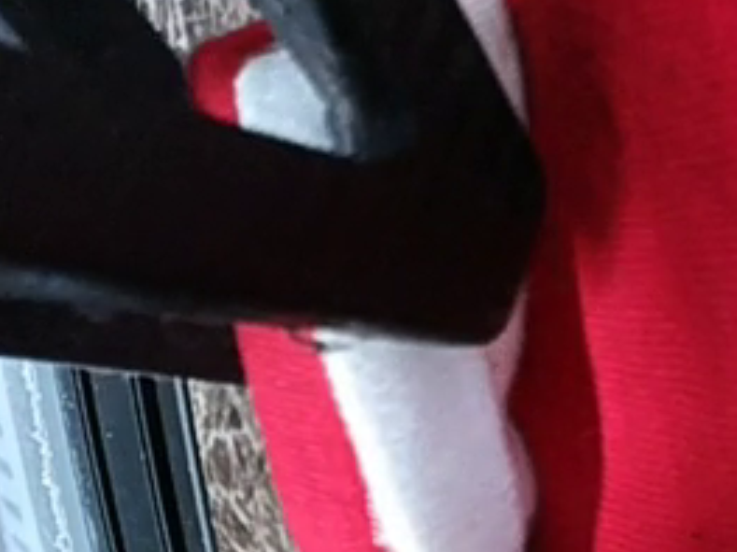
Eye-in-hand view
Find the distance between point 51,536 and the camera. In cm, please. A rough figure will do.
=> It's roughly 21 centimetres from the lens.
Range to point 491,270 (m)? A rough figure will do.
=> Close to 0.07 metres.
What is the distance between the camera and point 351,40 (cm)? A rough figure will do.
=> 6 centimetres or so.
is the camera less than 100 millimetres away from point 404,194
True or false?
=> True.
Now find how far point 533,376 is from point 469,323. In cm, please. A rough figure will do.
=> It's about 1 centimetre.
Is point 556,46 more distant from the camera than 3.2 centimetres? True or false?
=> True.
